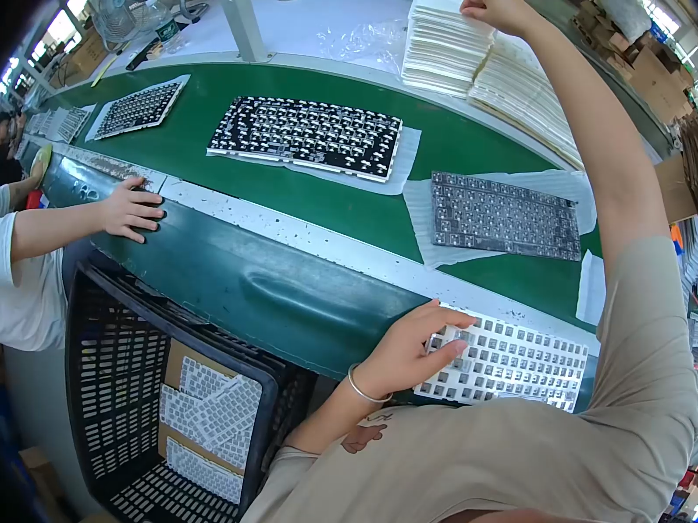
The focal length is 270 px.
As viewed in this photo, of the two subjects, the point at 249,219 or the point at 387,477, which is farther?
the point at 249,219

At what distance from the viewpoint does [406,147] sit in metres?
0.39

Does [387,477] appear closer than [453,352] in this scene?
Yes

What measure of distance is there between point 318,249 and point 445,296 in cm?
18.7

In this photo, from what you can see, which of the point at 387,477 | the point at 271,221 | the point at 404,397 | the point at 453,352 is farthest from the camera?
the point at 271,221

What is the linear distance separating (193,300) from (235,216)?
146 mm

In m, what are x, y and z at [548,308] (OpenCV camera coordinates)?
(0.320, 0.076, 0.342)

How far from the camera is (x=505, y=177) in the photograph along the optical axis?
38.5cm

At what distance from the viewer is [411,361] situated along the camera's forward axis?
0.27 m

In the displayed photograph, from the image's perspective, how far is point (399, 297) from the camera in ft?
1.17

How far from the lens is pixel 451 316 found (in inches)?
10.87

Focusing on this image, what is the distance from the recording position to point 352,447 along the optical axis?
233 mm

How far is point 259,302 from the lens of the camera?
0.36 metres

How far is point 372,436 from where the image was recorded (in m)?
0.24

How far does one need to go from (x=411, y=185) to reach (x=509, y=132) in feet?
0.80

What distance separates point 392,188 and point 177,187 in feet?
1.21

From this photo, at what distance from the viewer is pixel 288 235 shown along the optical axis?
373 mm

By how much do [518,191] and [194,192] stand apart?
54.5cm

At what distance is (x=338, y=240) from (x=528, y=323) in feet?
1.04

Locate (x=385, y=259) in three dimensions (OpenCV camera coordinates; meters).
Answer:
(0.050, -0.003, 0.363)

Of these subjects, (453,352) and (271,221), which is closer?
(453,352)

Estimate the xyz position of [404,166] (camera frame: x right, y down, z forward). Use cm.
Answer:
(8.2, -14.4, 38.5)

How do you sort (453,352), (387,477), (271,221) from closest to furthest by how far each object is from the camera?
(387,477), (453,352), (271,221)
